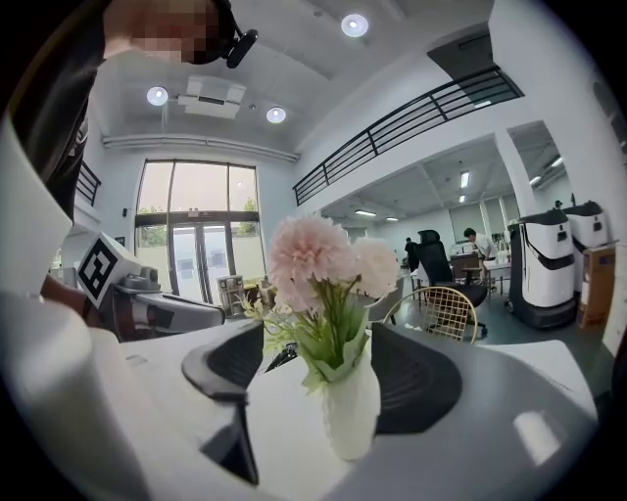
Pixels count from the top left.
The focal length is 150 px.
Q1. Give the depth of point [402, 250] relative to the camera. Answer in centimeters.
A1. About 621.9 cm.

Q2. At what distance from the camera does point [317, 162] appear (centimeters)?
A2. About 407.7 cm.

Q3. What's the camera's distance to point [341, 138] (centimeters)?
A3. About 331.0 cm.

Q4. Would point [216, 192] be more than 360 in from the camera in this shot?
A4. No.

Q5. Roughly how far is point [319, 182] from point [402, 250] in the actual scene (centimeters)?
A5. About 481.4 cm.

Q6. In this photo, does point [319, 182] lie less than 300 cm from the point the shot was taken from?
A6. No.

